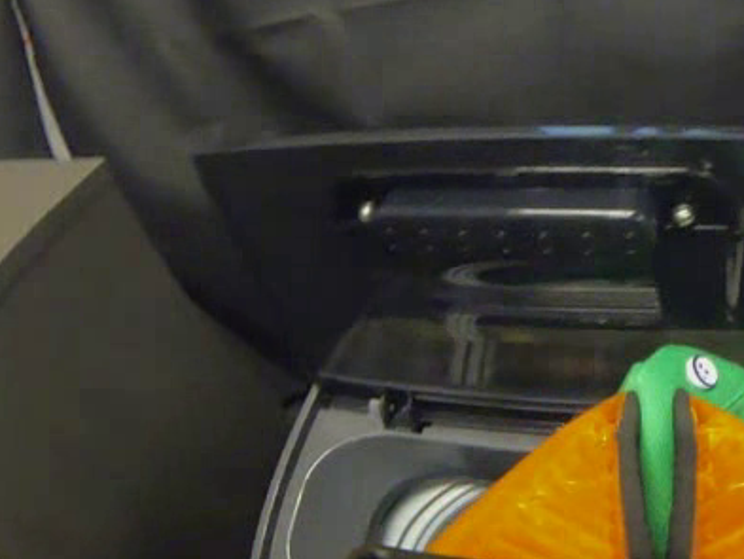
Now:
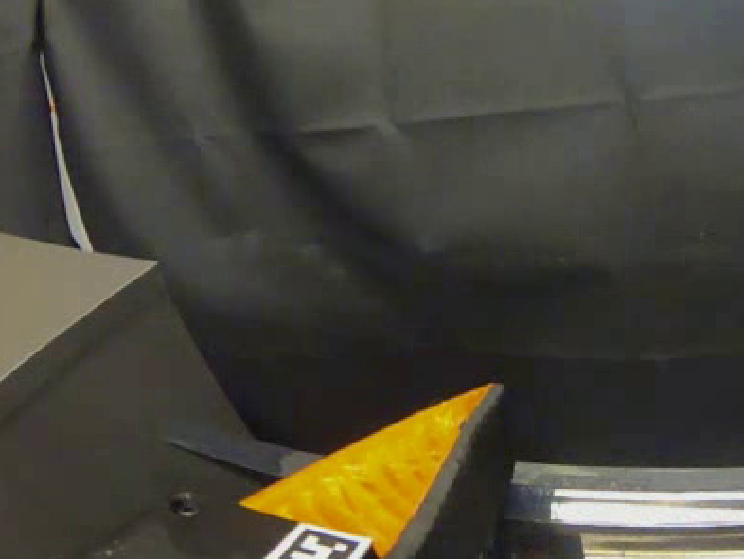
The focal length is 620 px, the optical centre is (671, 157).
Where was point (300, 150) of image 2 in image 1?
[252, 45]
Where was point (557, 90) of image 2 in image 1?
out of view
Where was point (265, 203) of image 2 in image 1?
[226, 99]
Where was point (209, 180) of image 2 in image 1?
[174, 85]
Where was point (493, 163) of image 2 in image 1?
[426, 45]
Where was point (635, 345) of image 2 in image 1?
hidden
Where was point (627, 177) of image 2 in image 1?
[551, 52]
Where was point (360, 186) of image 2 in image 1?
[309, 75]
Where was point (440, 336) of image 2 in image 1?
hidden
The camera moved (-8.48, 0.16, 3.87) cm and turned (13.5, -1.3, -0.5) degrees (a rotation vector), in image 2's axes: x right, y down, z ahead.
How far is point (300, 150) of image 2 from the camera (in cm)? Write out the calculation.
In image 1: (252, 45)
Lens distortion: too large to triangulate
Depth ≈ 76.1 cm
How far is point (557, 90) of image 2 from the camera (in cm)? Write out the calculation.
In image 1: out of view, so can't triangulate
Depth ≈ 77.0 cm
